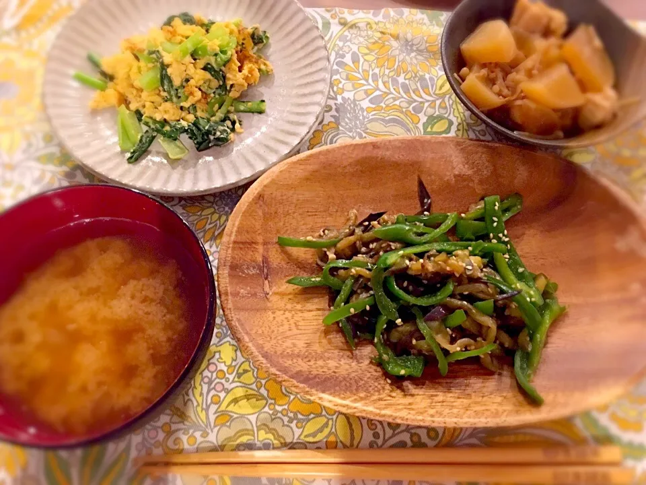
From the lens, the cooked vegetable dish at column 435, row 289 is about 0.33 metres away.
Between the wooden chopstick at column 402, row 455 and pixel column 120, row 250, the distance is 0.16 metres.
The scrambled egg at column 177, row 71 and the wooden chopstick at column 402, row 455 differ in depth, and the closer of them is the wooden chopstick.
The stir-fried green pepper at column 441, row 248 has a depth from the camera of 0.34 metres.
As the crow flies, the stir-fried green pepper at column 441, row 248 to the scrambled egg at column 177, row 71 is 0.18 metres.
